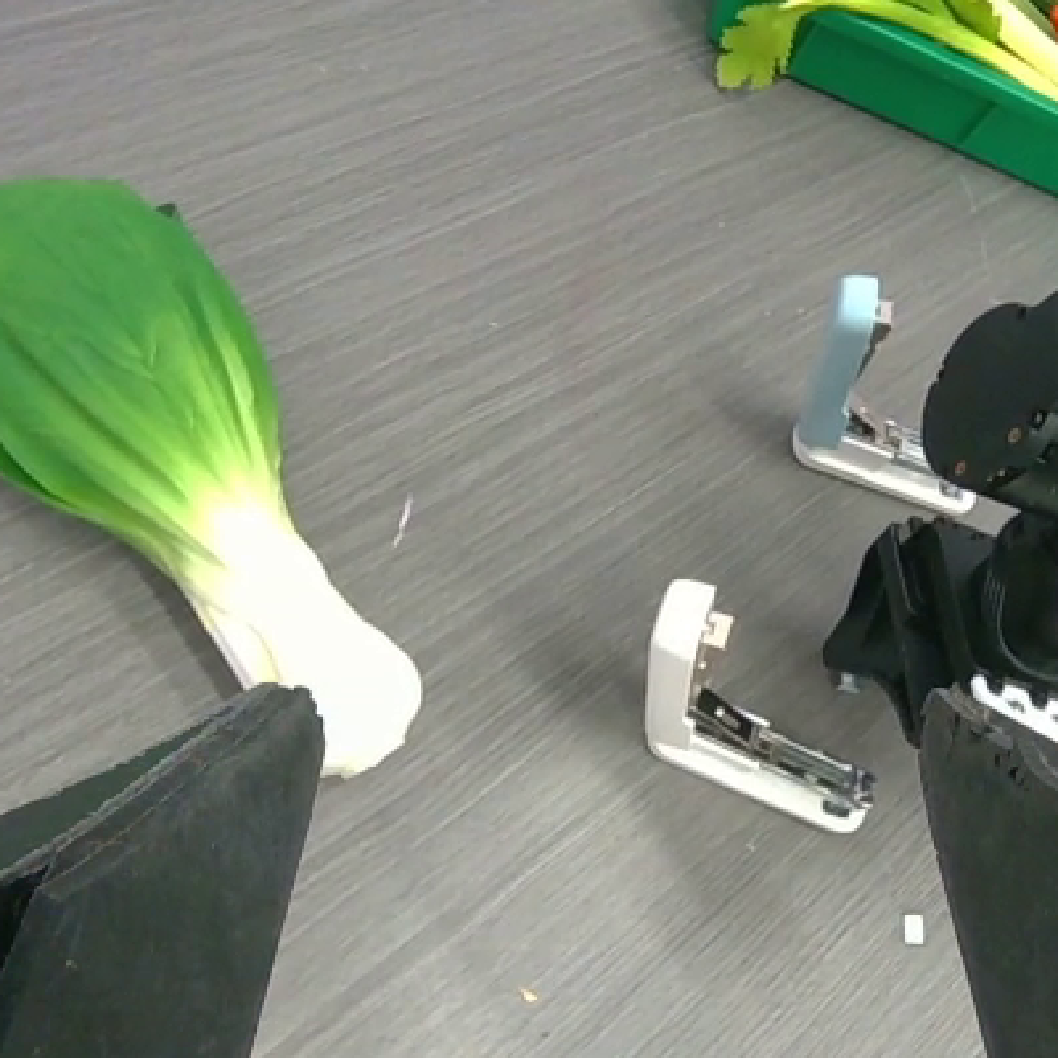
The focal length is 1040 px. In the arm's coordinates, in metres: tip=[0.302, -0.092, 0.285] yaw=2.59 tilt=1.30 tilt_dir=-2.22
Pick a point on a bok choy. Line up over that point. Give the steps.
Bok choy: at (104, 376)
Going straight down, the gripper lands at: (381, 907)
Error right in the image ≈ -0.117 m
Error up in the image ≈ 0.161 m
Image right, in the arm's axes = (cos(yaw), sin(yaw)) = (cos(2.59), sin(2.59)) = (-0.852, 0.524)
Image up, in the arm's axes = (-sin(yaw), cos(yaw)) = (-0.524, -0.852)
Move = error right * image right + error up * image up = -0.117 * (-0.852, 0.524) + 0.161 * (-0.524, -0.852) = (0.015, -0.198) m
New position = tip + move = (0.302, -0.092) + (0.015, -0.198) = (0.317, -0.290) m
Distance to move = sqrt(0.015^2 + (-0.198)^2) = 0.199 m
Lined up before moving (within 0.02 m)? 0.199 >= 0.02, so no
